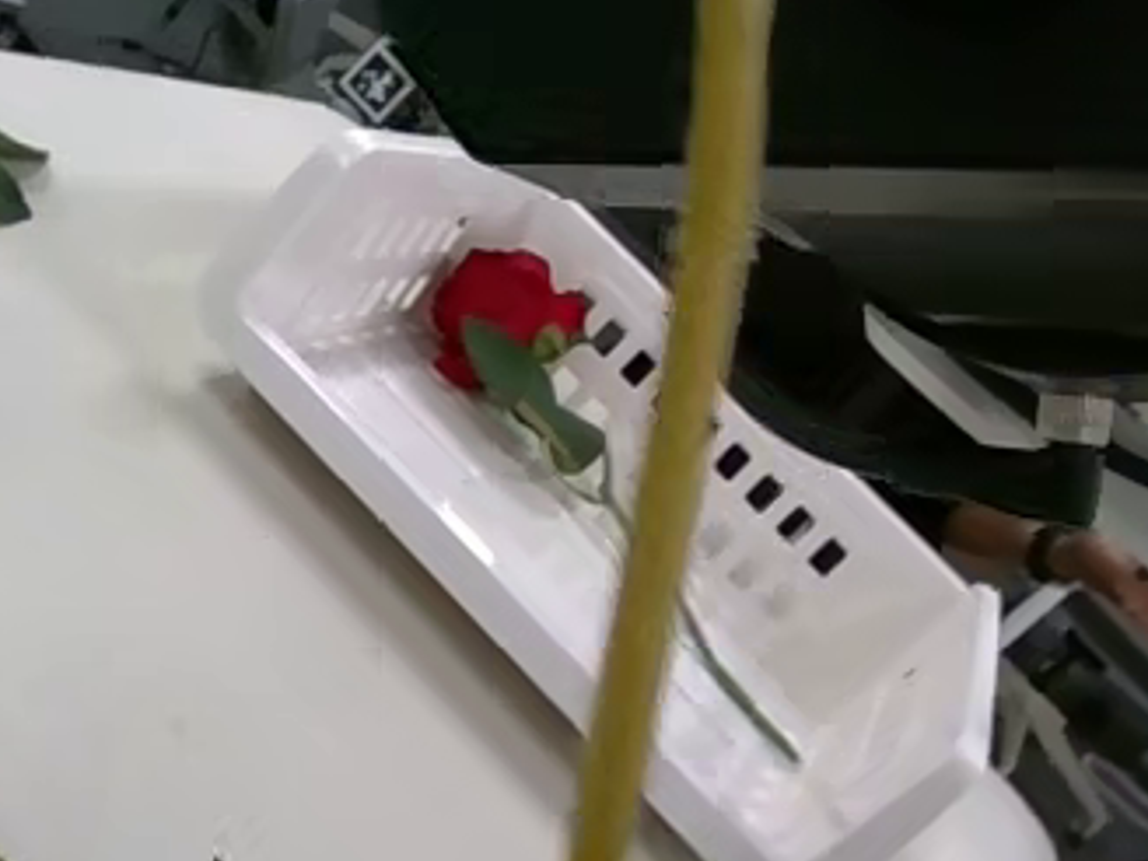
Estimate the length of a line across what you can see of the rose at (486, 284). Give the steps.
True size ≈ 5.5 cm
Edge pixels: (470, 252), (515, 339)
Size in the image = √((515 - 470)² + (339 - 252)²) = 98 px
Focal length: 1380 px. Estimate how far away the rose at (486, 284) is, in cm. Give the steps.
Distance from the camera = focal length × true size / size in the image = 1380 × 5.5 / 98 = 77.4 cm
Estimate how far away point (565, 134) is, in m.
0.13
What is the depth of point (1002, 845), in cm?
82.9
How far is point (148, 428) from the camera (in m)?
0.54
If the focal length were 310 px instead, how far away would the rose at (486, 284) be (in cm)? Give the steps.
Distance from the camera = focal length × true size / size in the image = 310 × 5.5 / 98 = 17.4 cm
